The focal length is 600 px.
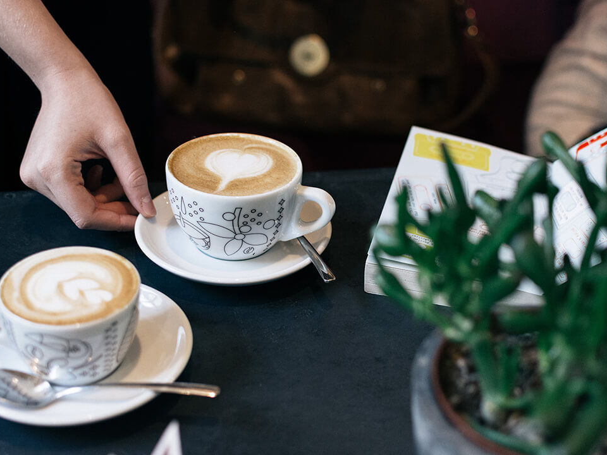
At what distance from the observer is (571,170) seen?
1.24 ft

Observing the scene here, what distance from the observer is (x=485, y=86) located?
1.59m

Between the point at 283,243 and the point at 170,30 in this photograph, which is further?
the point at 170,30

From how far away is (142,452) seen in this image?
0.46 m

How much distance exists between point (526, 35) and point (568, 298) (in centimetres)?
163

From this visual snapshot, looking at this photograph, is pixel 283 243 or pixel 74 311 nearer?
pixel 74 311

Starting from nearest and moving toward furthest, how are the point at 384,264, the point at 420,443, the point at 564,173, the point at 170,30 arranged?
1. the point at 420,443
2. the point at 384,264
3. the point at 564,173
4. the point at 170,30

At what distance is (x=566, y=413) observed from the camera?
1.01ft

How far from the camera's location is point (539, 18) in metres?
1.74

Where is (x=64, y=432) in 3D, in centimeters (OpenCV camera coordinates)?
(-19, 16, 47)

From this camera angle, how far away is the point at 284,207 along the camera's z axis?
0.64m

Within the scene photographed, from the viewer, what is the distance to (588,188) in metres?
0.38

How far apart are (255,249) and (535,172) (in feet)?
1.22

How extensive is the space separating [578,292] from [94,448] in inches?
14.3

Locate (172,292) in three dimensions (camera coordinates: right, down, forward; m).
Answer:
(-0.14, 0.07, 0.63)

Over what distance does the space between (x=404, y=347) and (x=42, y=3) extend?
1.91 feet

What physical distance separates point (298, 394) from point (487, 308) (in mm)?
244

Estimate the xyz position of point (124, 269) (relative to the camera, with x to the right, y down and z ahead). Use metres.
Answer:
(-0.15, 0.03, 0.50)

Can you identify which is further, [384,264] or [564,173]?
[564,173]

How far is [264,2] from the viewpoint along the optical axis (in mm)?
1440

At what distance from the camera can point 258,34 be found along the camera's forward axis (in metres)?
1.47

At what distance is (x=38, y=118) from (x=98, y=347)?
382 millimetres

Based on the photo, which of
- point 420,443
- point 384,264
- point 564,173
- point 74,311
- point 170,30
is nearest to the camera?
point 420,443
